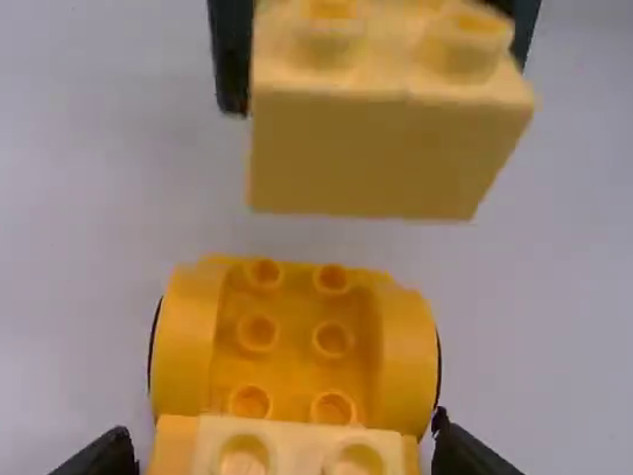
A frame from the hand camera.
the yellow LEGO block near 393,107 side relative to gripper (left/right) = right
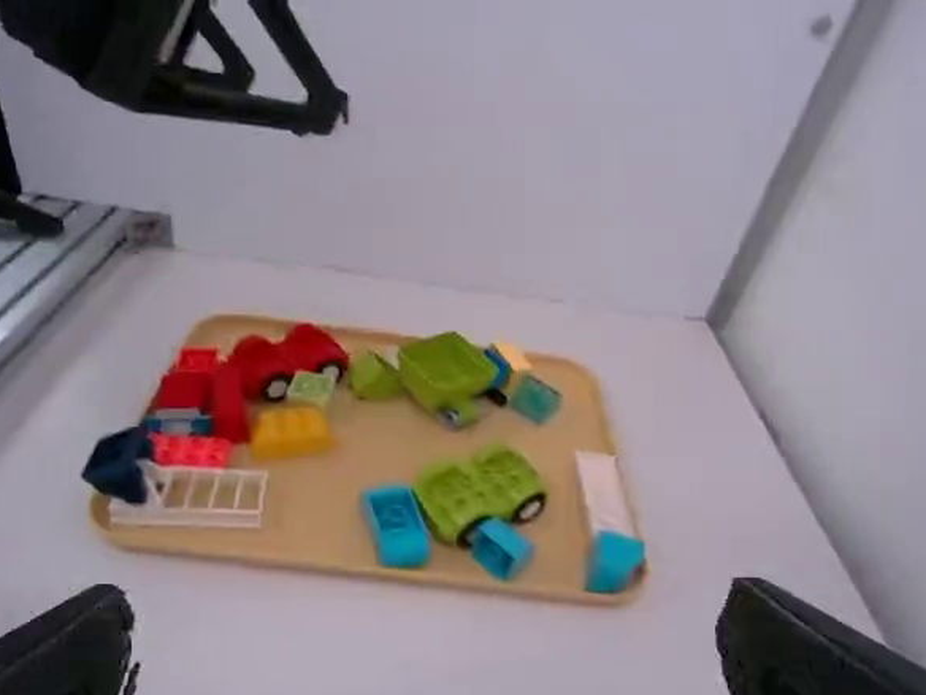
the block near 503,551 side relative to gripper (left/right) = right
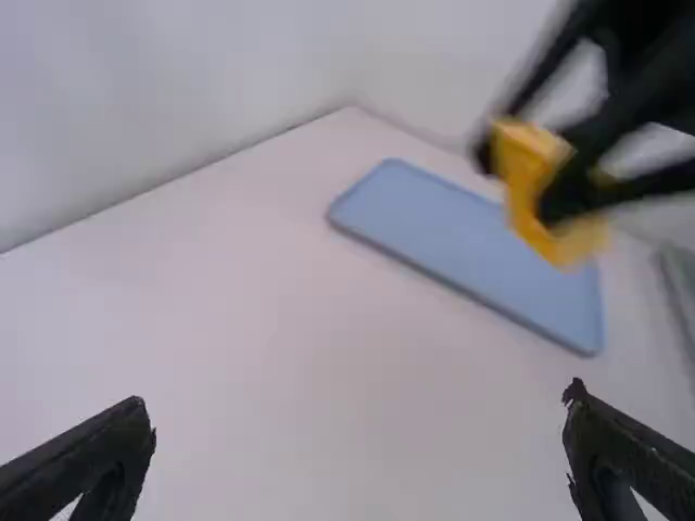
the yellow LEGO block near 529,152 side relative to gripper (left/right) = right
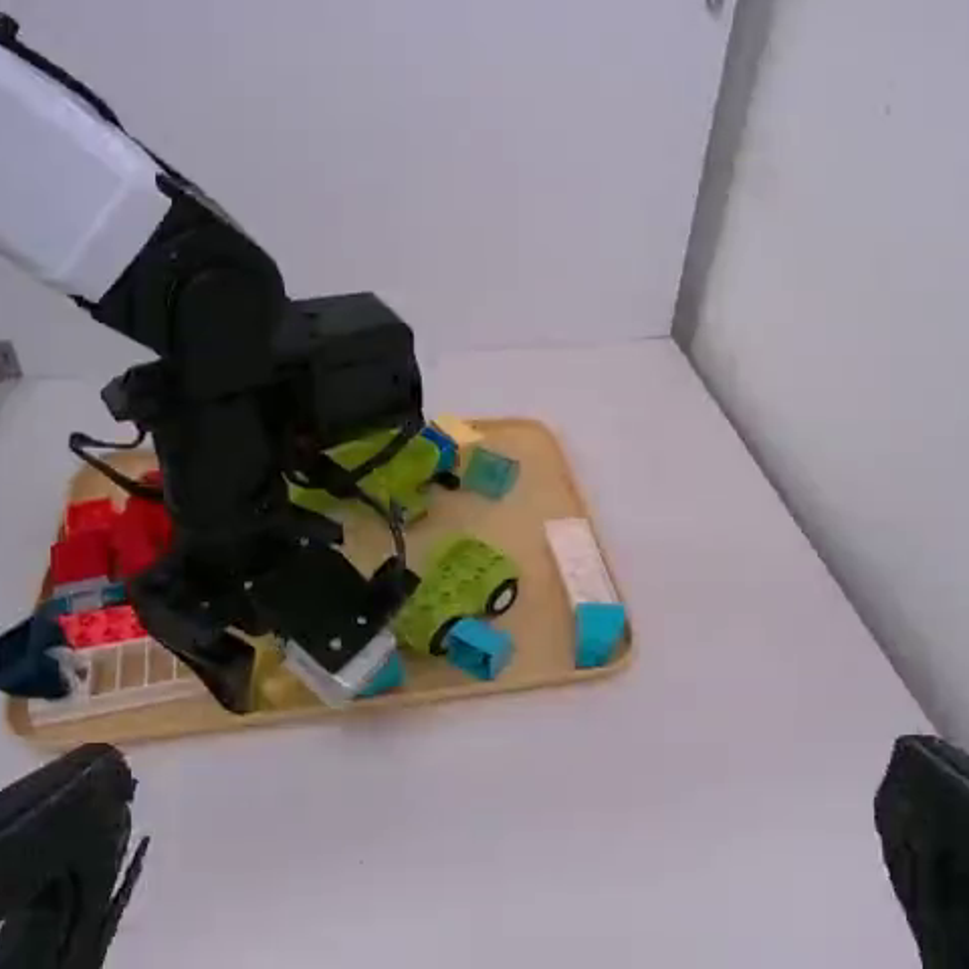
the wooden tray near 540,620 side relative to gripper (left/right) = right
